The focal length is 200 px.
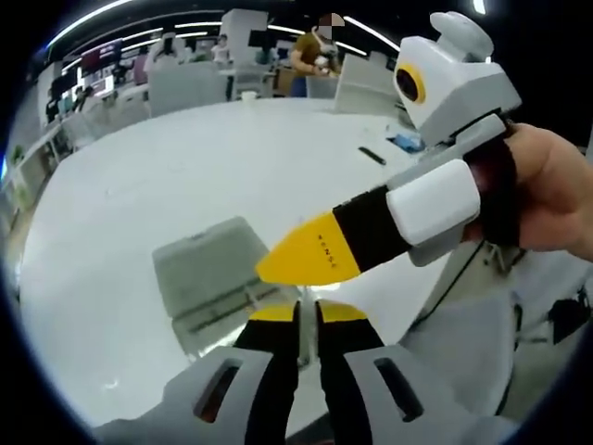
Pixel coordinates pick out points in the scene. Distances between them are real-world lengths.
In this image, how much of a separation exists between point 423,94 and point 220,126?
0.724 m

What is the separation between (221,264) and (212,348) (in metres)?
0.122

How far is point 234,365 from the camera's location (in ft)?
0.166

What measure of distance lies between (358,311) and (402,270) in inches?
11.77

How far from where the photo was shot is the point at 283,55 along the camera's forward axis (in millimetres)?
3342

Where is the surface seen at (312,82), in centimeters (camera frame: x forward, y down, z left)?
(121.4, -97.3, -5.6)

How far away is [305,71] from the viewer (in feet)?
3.845

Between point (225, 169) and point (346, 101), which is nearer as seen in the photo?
point (225, 169)

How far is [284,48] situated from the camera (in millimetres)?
3234

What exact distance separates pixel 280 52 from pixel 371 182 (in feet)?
14.838

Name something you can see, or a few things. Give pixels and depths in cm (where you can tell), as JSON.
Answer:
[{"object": "grey guide fixture", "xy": [211, 273], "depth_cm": 24.7}, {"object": "white table", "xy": [185, 177], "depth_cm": 40.5}, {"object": "person", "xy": [310, 56]}]

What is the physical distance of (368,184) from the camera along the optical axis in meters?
0.518

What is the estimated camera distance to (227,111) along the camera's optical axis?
2.565ft

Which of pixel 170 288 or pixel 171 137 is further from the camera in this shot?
pixel 171 137

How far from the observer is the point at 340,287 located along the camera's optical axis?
11.45 inches

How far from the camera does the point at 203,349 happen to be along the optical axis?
0.606 feet

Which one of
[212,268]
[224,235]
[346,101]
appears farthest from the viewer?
[346,101]

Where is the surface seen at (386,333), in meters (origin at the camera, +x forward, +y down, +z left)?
(0.243, 0.180, -0.125)
